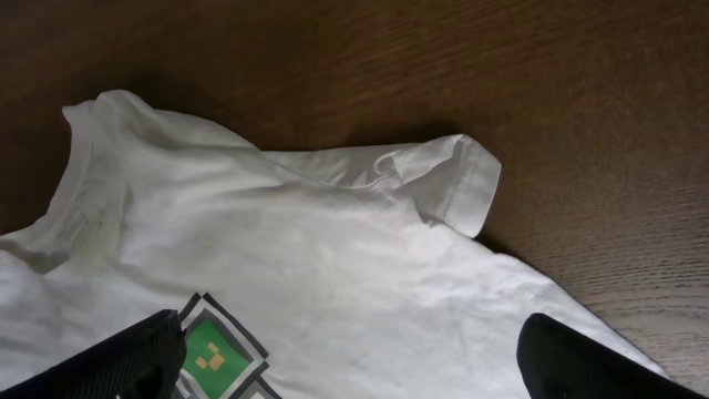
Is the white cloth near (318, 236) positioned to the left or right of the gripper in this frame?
left
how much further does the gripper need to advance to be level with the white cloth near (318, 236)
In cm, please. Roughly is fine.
15 cm
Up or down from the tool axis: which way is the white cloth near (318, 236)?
down
